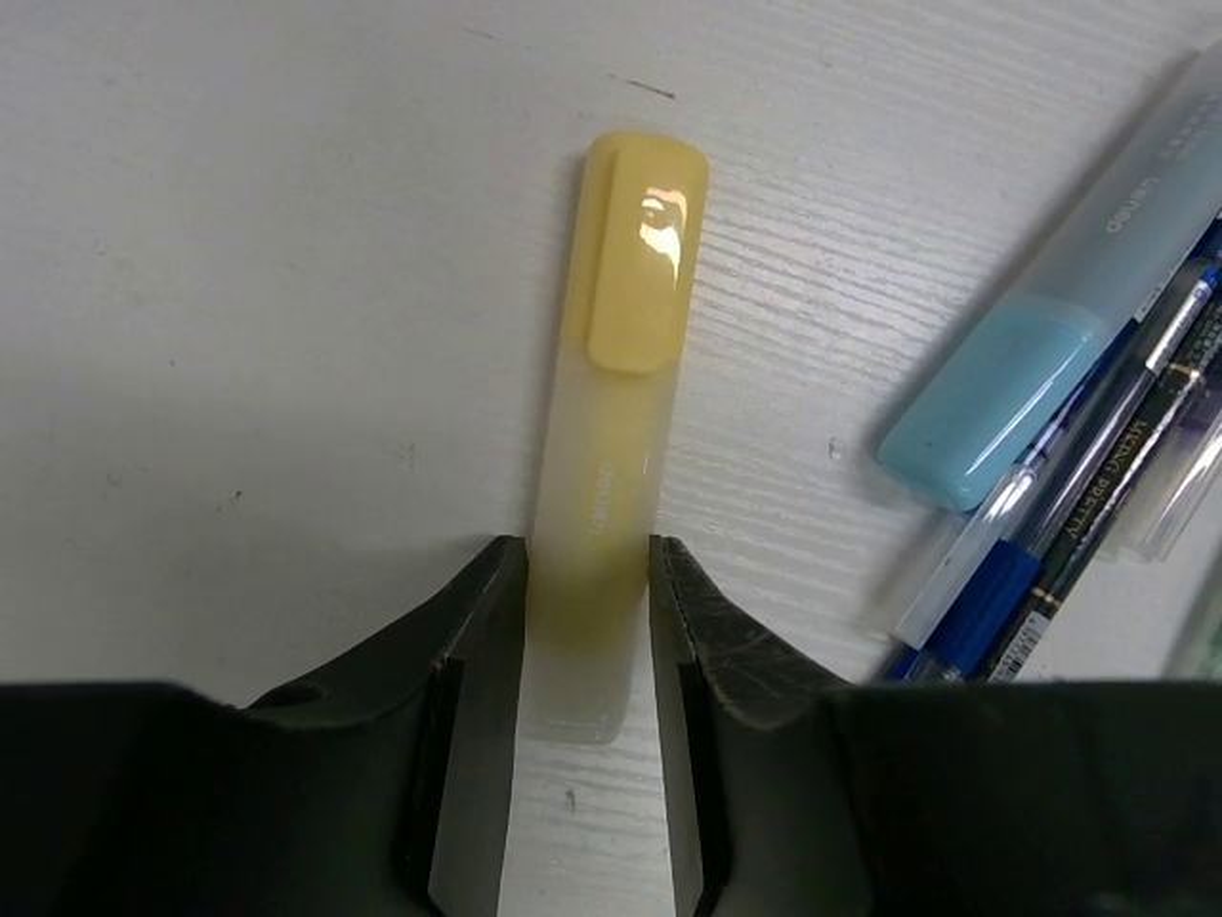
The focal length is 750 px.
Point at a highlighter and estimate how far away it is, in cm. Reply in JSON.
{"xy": [646, 180], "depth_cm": 13.7}
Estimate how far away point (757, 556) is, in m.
0.16
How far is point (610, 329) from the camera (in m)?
0.14
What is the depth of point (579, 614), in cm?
15.1
